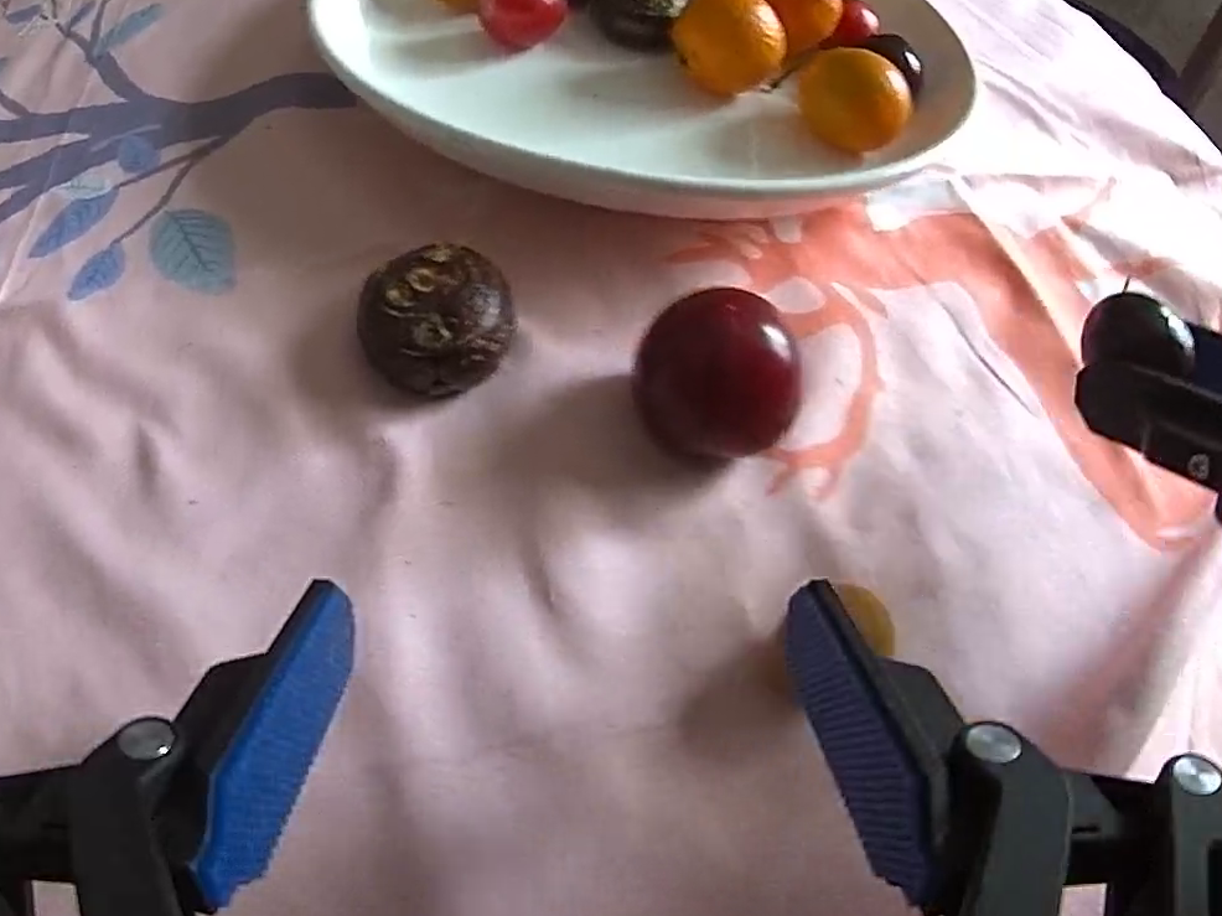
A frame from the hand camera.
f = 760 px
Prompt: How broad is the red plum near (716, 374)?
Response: around 3.8 centimeters

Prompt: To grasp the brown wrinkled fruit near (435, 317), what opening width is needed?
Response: around 3.8 centimeters

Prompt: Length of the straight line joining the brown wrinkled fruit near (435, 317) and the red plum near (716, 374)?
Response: around 6.5 centimeters

